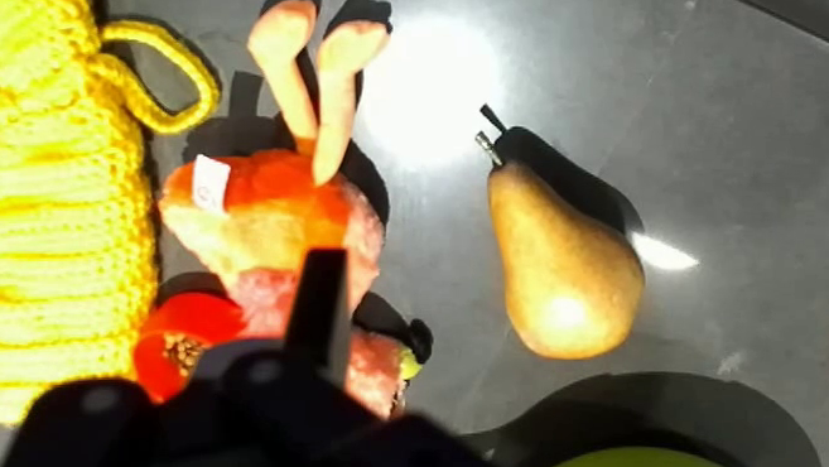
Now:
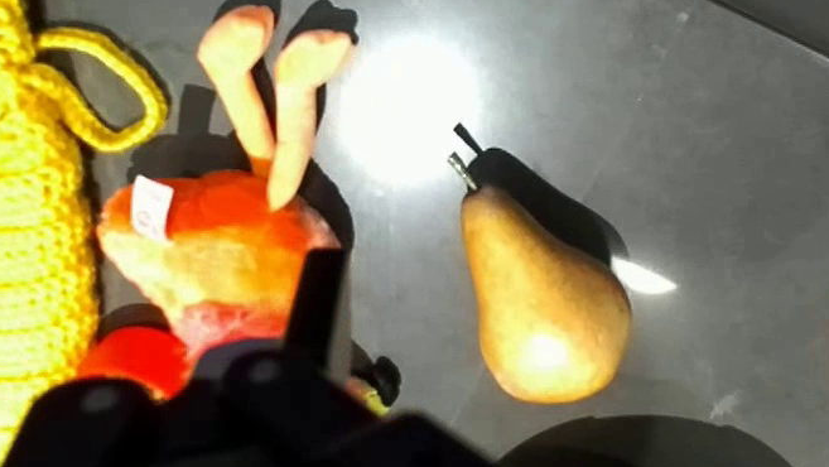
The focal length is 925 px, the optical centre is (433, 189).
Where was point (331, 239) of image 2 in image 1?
[369, 211]
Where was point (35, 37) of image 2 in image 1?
[100, 30]
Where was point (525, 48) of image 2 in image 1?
[545, 35]
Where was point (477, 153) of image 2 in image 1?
[502, 131]
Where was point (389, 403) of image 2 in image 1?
[421, 362]
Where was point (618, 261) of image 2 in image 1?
[632, 231]
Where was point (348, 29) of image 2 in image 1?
[384, 20]
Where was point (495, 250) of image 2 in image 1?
[519, 220]
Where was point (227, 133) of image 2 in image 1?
[274, 115]
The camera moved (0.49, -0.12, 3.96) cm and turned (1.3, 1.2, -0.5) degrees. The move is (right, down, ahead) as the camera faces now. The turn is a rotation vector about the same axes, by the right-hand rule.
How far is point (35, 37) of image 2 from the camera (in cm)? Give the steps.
Same point in image 1: (100, 30)
Lens distortion: small
Corrected for the turn = (100, 30) rotated by (-1.3, -1.2, 0.5) degrees = (81, 47)
Parallax in x = 81 - 35 = 46 px
Pixels from centre = 81 - 433 = -352 px
Depth = (focal length * move right - pixels from centre * move ahead) / parallax = (925 * 0.49 - (-352) * 3.96) / 46 = (453.25 - (-1393.92)) / 46 = 1847.17 / 46 = 40.2 cm
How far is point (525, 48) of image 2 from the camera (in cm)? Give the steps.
Same point in image 1: (545, 35)
Lens distortion: small
Corrected for the turn = (545, 35) rotated by (-1.3, -1.2, 0.5) degrees = (526, 58)
Parallax in y = 58 - 48 = 10 px
Pixels from centre = 58 - 189 = -131 px
Depth = (focal length * move down - pixels from centre * move ahead) / parallax = (925 * (-0.12) - (-131) * 3.96) / 10 = (-111 - (-518.76)) / 10 = 407.76 / 10 = 40.8 cm
